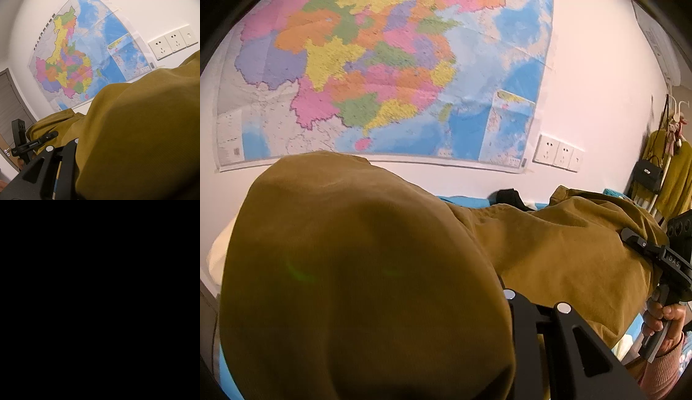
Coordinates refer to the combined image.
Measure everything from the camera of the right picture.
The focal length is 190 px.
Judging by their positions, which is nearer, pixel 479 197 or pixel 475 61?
pixel 475 61

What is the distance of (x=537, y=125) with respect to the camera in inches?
16.26

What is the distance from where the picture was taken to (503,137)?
417mm

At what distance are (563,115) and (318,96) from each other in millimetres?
611

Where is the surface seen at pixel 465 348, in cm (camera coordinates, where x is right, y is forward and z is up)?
(0.7, 5.0, -4.6)

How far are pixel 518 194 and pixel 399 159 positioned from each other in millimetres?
313

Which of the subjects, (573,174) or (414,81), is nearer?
(414,81)

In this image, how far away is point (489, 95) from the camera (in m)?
0.351

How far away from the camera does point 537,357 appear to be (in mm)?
42

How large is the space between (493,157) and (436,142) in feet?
0.490

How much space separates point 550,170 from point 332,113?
1.953 feet

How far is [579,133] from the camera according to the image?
0.452 meters

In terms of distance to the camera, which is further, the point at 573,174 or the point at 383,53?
the point at 573,174

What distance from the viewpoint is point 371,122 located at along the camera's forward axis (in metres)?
0.331

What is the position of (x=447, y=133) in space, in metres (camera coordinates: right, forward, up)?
(0.005, 0.385, 0.162)

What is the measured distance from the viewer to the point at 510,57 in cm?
30.4

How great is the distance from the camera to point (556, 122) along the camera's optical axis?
419 millimetres

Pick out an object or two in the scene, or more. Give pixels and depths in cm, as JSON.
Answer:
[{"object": "wall map", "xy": [384, 77], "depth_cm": 28.4}]
